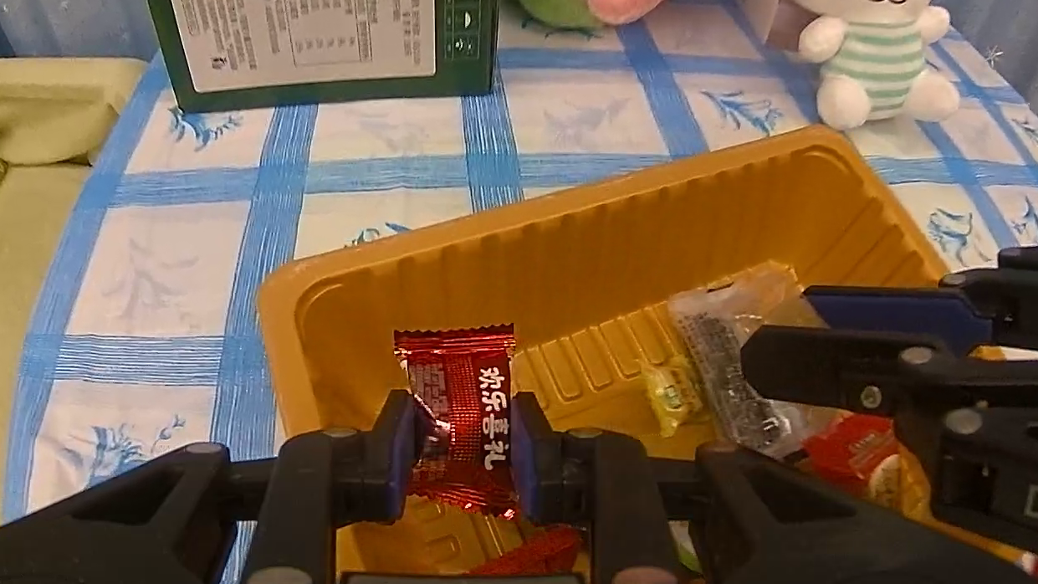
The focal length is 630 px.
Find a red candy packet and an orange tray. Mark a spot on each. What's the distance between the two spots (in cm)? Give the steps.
Red candy packet: at (458, 371), depth ≈ 15.5 cm
Orange tray: at (584, 269), depth ≈ 24.9 cm
Difference in the image plane ≈ 5.5 cm
Depth difference = 24.9 − 15.5 = 9.4 cm
Straight-line distance = √(difference in the image plane² + depth difference²) = √(5.5² + 9.4²) = 10.9 cm
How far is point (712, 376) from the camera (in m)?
0.237
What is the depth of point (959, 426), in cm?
7.5
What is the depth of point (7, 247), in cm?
72.0
